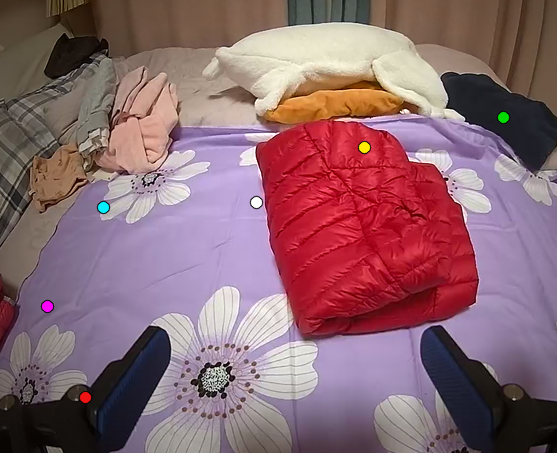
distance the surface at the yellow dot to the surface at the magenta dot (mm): 557
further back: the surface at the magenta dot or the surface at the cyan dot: surface at the cyan dot
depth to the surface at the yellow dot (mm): 344
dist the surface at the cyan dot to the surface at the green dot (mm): 919
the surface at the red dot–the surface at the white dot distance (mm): 465
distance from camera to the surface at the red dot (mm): 62
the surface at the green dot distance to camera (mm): 513
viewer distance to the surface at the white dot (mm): 518
